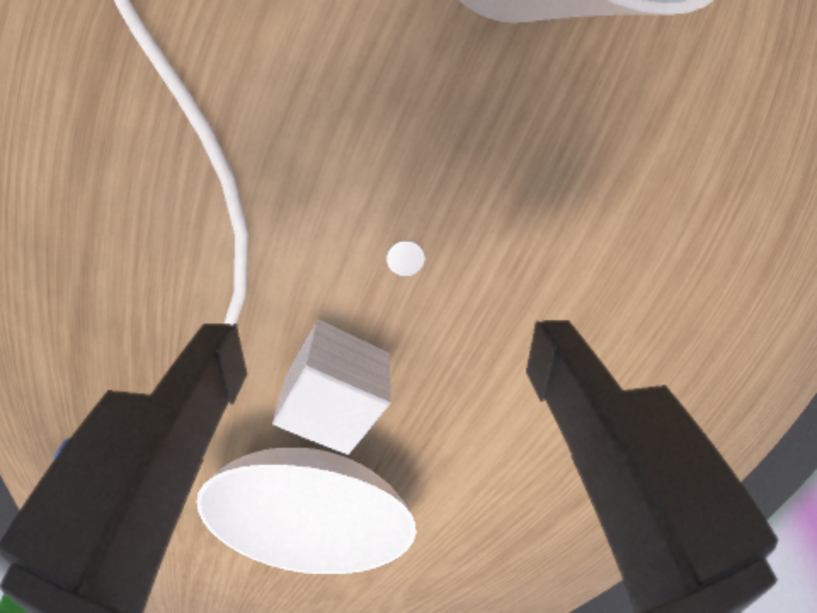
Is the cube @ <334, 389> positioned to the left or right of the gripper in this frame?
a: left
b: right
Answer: a
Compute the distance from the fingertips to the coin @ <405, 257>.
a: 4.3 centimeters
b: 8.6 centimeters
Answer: b
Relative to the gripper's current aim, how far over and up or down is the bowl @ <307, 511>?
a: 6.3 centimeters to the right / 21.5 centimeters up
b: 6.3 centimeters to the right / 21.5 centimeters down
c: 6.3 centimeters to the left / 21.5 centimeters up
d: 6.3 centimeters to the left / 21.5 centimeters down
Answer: d
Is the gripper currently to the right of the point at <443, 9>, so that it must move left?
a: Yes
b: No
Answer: b
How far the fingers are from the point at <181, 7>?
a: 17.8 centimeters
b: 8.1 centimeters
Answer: a
